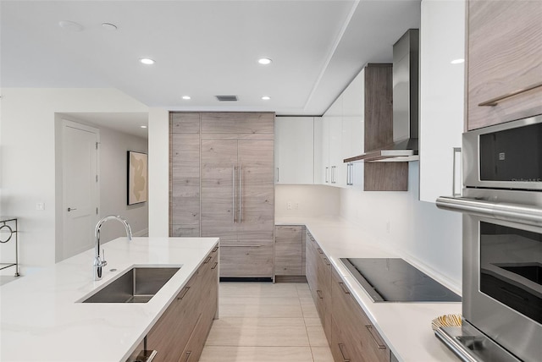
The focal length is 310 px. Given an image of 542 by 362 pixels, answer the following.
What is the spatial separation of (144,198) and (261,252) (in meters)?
4.32

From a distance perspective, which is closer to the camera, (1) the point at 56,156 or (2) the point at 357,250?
(2) the point at 357,250

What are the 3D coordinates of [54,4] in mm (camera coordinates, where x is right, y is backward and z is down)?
(-1216, -1750, -992)

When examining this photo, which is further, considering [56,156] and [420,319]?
[56,156]

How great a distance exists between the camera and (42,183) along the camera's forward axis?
4.41 metres

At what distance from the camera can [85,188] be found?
5.21 metres

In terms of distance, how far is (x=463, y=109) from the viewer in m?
1.14

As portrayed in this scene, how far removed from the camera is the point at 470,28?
1.00 metres

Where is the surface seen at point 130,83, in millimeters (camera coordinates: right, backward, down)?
(-1436, -3191, -1002)

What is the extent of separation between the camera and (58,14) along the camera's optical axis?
1853 mm

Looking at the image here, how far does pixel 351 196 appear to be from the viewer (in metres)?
4.18

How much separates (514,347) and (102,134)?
6298mm

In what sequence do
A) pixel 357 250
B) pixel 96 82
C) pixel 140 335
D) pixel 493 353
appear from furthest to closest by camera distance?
pixel 96 82
pixel 357 250
pixel 140 335
pixel 493 353

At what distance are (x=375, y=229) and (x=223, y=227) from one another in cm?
210

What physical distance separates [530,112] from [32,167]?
542cm

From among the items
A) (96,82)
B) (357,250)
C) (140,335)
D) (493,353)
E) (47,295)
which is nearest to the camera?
(493,353)

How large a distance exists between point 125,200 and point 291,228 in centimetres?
409

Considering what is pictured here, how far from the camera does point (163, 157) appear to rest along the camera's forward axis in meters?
4.34

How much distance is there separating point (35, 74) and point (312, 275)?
3.98 metres

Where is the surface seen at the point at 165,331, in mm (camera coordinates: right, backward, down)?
(-519, -1534, 745)

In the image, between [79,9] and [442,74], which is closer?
[442,74]

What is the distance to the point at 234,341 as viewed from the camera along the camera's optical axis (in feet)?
9.22

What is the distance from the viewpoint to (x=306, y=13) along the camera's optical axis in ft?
6.04
